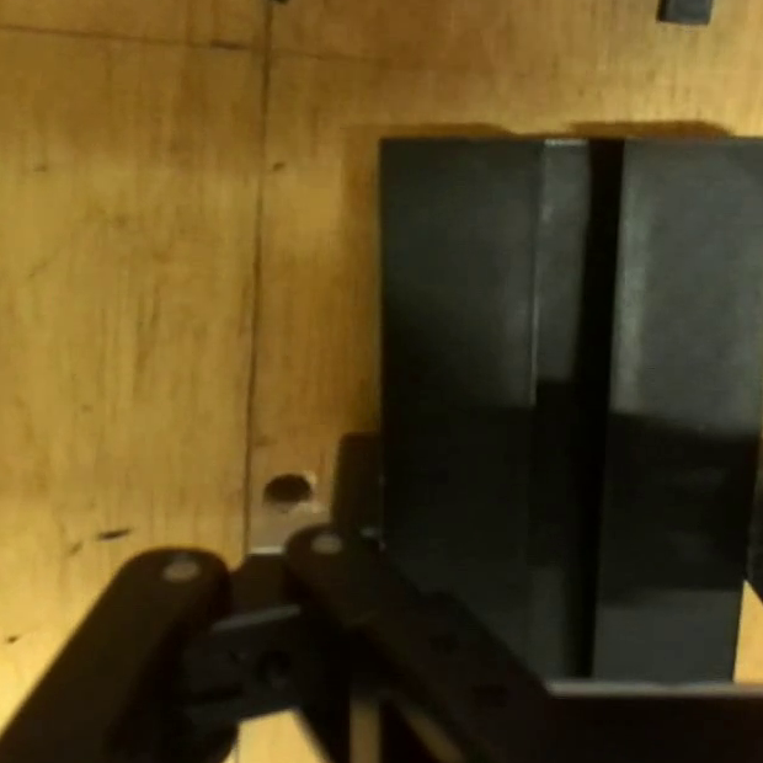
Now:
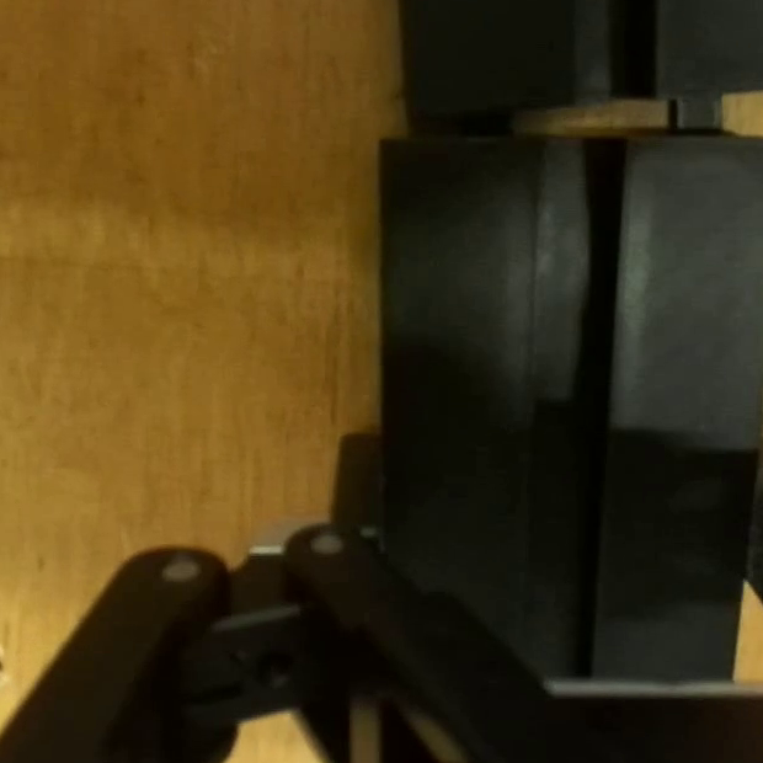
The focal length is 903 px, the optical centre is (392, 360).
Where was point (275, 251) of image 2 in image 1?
[629, 53]
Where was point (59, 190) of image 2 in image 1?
out of view
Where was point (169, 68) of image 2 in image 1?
out of view
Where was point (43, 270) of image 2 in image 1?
[394, 72]
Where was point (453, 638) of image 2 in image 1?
on the gripper
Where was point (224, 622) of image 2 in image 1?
on the gripper
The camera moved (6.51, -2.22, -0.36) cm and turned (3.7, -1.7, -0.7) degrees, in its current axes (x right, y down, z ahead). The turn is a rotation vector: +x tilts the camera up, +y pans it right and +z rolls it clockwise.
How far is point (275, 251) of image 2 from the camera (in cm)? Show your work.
Match in image 1: (629, 53)
Lens distortion: small
Without the rotation = (629, 53) rotated by (-3.7, 1.7, 0.7) degrees = (656, 118)
Disparity in x = 656 - 275 = 381 px
Pixels from centre = 656 - 392 = 264 px
Depth = (focal length * move right - pixels from centre * move ahead) / disparity = (903 * 6.51 - 264 * (-0.36)) / 381 = (5878.53 - (-95.04)) / 381 = 5973.57 / 381 = 15.7 cm
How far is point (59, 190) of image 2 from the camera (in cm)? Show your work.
Match in image 1: out of view, so can't triangulate
Depth: about 15.1 cm
